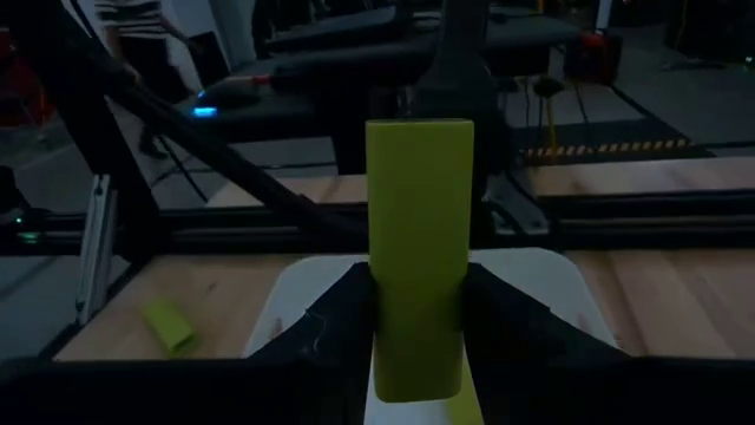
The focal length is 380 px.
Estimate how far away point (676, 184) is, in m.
0.436
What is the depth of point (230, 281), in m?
0.397
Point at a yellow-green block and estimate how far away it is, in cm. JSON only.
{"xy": [420, 151], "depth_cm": 8.9}
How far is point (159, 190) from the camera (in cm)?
45.2
